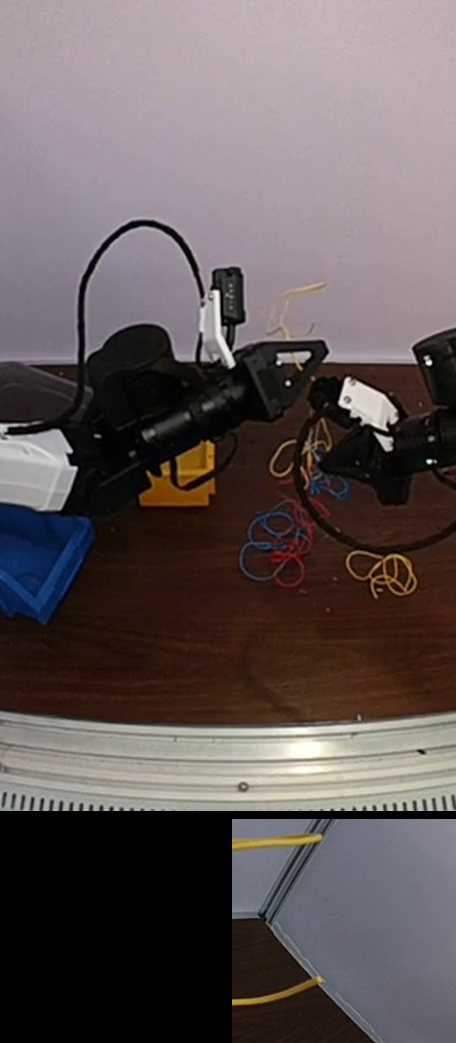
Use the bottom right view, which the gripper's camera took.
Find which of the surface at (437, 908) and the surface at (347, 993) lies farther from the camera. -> the surface at (347, 993)
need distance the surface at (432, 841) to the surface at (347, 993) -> 13.6 in
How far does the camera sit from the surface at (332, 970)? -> 30.1 in
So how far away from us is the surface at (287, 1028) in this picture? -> 22.2 in
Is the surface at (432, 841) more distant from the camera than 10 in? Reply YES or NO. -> YES
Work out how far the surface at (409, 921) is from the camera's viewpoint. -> 26.1 in
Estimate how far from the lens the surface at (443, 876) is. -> 24.5 in
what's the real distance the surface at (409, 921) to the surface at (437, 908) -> 2.3 in
